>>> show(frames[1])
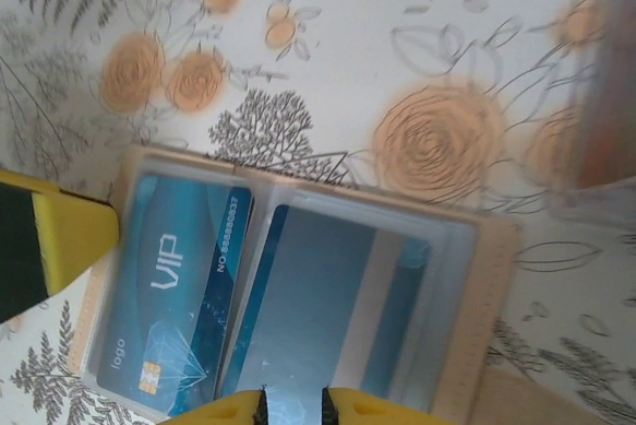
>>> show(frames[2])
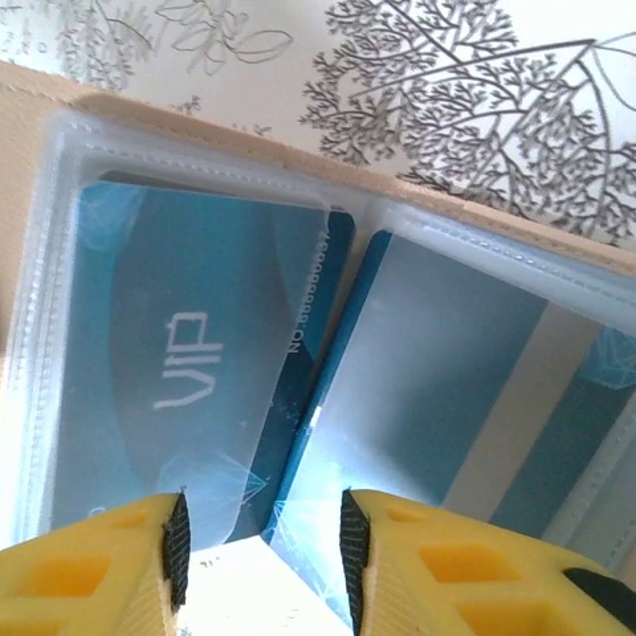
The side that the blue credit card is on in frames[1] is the left.
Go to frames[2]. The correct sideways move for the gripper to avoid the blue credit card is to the right.
